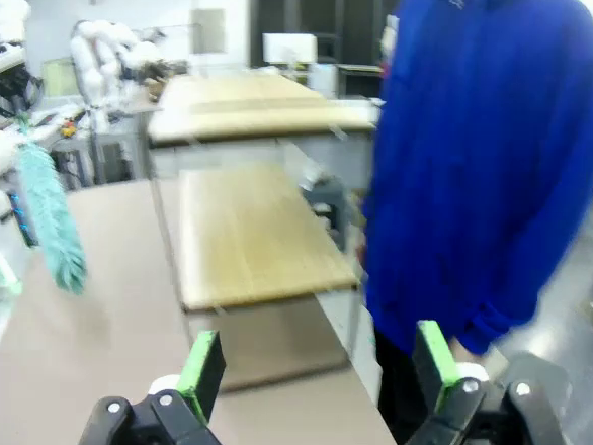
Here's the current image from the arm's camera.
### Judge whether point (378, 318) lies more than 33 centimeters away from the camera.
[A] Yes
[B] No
[A]

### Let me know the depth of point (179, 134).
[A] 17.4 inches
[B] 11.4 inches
[B]

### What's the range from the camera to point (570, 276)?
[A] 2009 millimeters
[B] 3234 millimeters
[A]

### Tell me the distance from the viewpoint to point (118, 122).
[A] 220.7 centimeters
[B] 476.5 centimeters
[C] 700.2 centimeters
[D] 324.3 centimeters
[A]

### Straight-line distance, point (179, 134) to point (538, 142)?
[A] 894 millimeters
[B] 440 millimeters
[B]

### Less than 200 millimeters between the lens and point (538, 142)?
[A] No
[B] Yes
[A]

